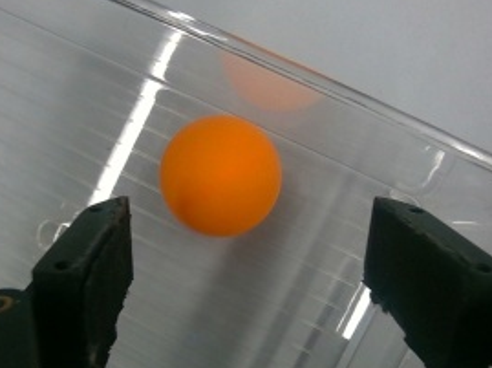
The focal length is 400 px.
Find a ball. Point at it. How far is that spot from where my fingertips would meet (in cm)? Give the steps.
Where the fingertips would meet: at (249, 226), depth ~ 11.4 cm
Ball: at (222, 174), depth ~ 12.2 cm
Ahead = object depth - fingertip depth = 12.2 - 11.4 = 0.8 cm
Right of the fingertips ~ -0.8 cm
Down from the fingertips ~ -1.5 cm
Total distance = sqrt(ahead**2 + right**2 + down**2) = sqrt(0.8**2 + (-0.8)**2 + (-1.5)**2) = 1.9 cm
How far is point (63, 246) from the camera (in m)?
0.076
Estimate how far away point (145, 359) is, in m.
0.168
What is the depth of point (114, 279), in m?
0.085
